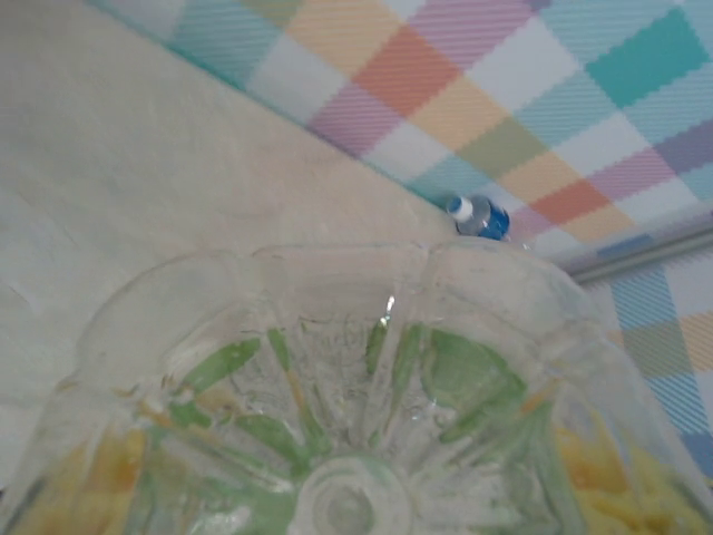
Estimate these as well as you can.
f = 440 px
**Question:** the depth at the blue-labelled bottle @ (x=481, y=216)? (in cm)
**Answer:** 63.1cm from the camera.

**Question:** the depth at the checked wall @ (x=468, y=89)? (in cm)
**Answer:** 49.0cm from the camera.

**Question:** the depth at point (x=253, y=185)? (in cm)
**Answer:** 45.5cm from the camera.

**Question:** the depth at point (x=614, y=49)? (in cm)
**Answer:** 43.6cm from the camera.

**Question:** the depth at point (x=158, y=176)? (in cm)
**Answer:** 39.2cm from the camera.

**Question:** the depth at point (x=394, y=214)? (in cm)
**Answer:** 58.8cm from the camera.

